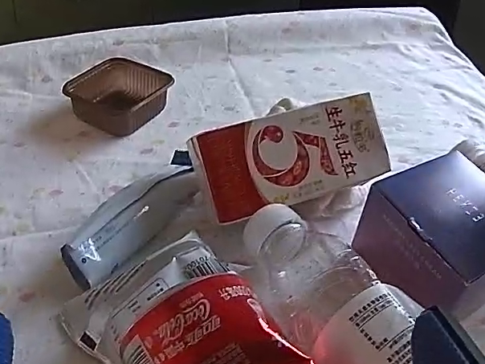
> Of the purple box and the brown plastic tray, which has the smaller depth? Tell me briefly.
I'd say the purple box.
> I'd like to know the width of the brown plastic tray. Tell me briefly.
My estimate is 7.8 centimetres.
